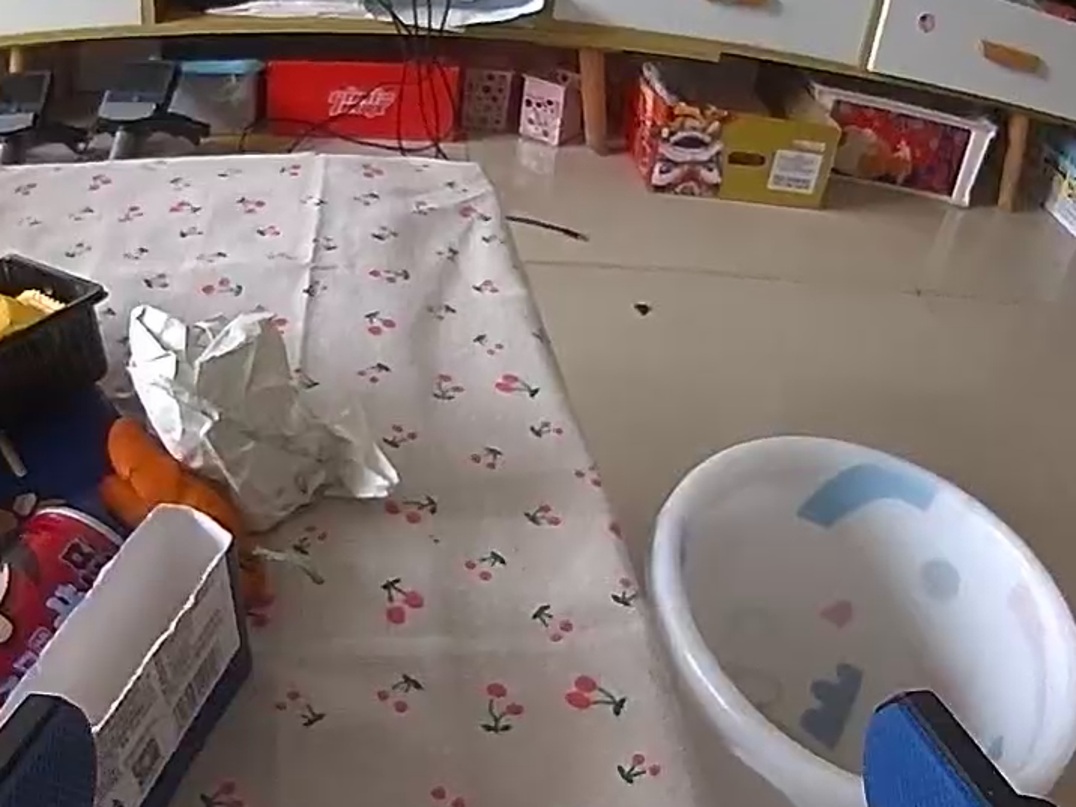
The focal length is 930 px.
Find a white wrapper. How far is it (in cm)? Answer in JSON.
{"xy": [221, 394], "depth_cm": 28.1}
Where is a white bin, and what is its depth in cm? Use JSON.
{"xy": [822, 577], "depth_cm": 42.6}
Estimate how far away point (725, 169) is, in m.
1.25
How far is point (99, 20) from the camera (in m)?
1.10
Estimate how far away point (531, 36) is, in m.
1.18
